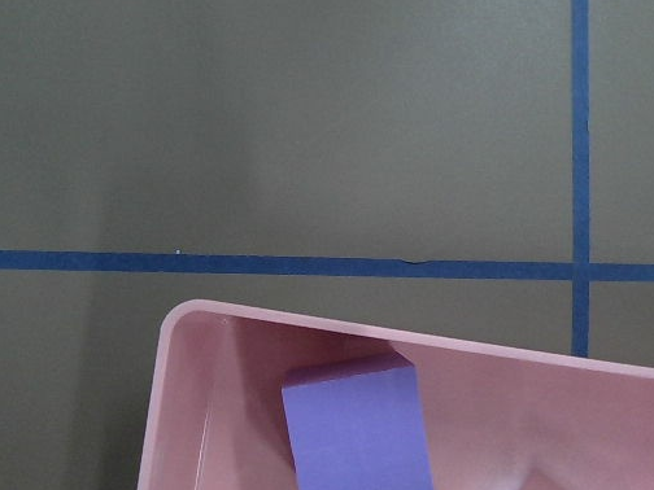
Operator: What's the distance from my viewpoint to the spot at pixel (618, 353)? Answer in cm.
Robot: Roughly 33.8 centimetres
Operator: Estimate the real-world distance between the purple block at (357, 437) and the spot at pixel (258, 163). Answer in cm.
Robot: Roughly 15.5 centimetres
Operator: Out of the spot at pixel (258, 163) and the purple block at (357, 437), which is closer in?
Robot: The purple block at (357, 437)
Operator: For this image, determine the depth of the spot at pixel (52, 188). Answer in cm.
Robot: Roughly 32.9 centimetres
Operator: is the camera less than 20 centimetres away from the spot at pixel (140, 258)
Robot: No
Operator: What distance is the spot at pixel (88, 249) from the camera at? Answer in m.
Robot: Roughly 0.329 metres
